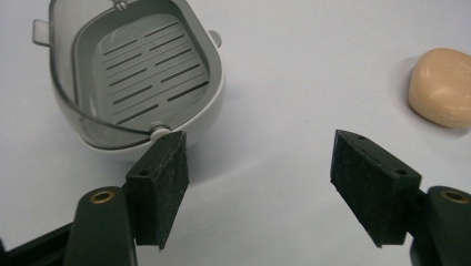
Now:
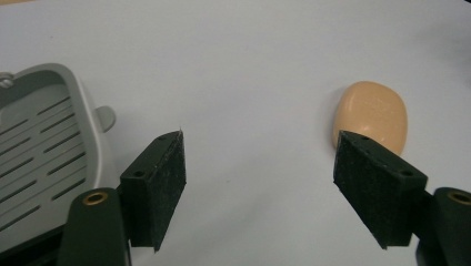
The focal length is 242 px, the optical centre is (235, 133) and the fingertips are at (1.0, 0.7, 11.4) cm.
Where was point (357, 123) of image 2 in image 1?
[437, 86]
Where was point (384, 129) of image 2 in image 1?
[467, 92]
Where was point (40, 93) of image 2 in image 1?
[147, 19]
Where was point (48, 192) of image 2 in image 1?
[163, 94]
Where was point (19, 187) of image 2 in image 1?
[135, 91]
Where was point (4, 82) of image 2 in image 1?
[121, 4]
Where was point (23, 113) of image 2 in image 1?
[133, 34]
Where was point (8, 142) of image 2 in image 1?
[121, 56]
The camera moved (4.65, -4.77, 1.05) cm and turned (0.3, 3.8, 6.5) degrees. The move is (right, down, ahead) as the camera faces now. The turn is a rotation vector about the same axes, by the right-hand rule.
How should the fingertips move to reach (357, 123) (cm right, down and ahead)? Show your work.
In image 1: (437, 86)
Lens distortion: small
Corrected for the turn = (437, 86) rotated by (-0.3, -3.8, -6.5) degrees = (405, 69)
Parallax in y = 69 − 123 = -54 px
Pixels from centre = 69 − 133 = -64 px
Depth = (focal length × move down − pixels from centre × move ahead) / parallax = (242 × (-4.77) − (-64) × 1.05) / (-54) = (-1154.34 − (-67.2)) / (-54) = -1087.14 / (-54) = 20.1 cm
Right of the camera = (x − centre x) × depth / focal length = (357 − 235) × 20.1 / 242 = 10.1 cm
Down from the camera = (y − centre y) × depth / focal length = (123 − 133) × 20.1 / 242 = -0.8 cm
From the fingertips = (right, down, depth) − fingertips = (10.1, -0.8, 20.1) − (1.0, 0.7, 11.4) = (9.1, -1.5, 8.7) cm
Between the fingers? no
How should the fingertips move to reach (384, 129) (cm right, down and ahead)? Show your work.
In image 1: (467, 92)
Lens distortion: small
Corrected for the turn = (467, 92) rotated by (-0.3, -3.8, -6.5) degrees = (432, 72)
Parallax in y = 72 − 129 = -57 px
Pixels from centre = 72 − 133 = -61 px
Depth = (focal length × move down − pixels from centre × move ahead) / parallax = (242 × (-4.77) − (-61) × 1.05) / (-57) = (-1154.34 − (-64.05)) / (-57) = -1090.29 / (-57) = 19.1 cm
Right of the camera = (x − centre x) × depth / focal length = (384 − 235) × 19.1 / 242 = 11.8 cm
Down from the camera = (y − centre y) × depth / focal length = (129 − 133) × 19.1 / 242 = -0.3 cm
From the fingertips = (right, down, depth) − fingertips = (11.8, -0.3, 19.1) − (1.0, 0.7, 11.4) = (10.8, -1.0, 7.7) cm
Between the fingers? no
